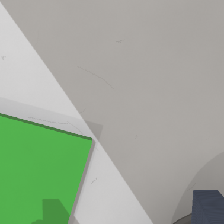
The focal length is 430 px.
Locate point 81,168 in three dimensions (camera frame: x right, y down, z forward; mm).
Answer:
(-19, 34, 263)

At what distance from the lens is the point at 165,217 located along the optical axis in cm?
28.0

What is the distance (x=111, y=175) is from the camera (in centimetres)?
27.2

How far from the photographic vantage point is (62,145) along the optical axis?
259mm

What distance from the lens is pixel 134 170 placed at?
0.892 feet

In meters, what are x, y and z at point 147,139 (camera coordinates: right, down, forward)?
(0.022, 0.017, 0.268)

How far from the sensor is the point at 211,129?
0.269 m

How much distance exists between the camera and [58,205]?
10.51 inches

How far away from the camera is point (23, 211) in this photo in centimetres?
26.6

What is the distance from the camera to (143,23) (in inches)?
9.93

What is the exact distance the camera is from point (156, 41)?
0.836 ft
